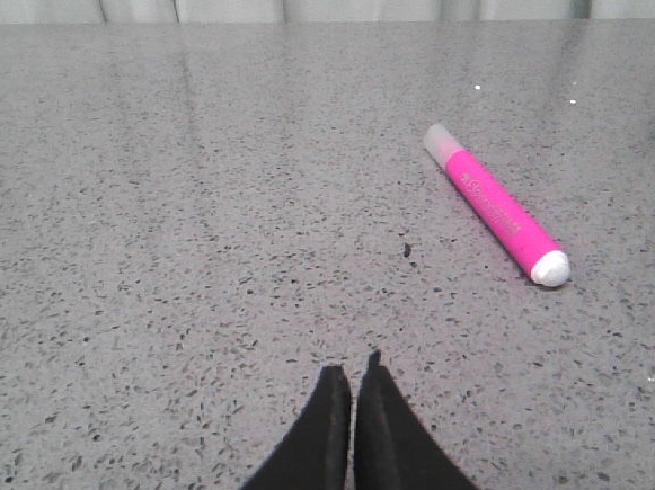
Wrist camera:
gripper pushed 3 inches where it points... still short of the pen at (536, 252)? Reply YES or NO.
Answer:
YES
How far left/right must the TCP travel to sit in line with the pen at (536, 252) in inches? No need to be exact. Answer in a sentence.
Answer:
Relative to the jaws, the side-to-side position of the pen at (536, 252) is 3 inches to the right.
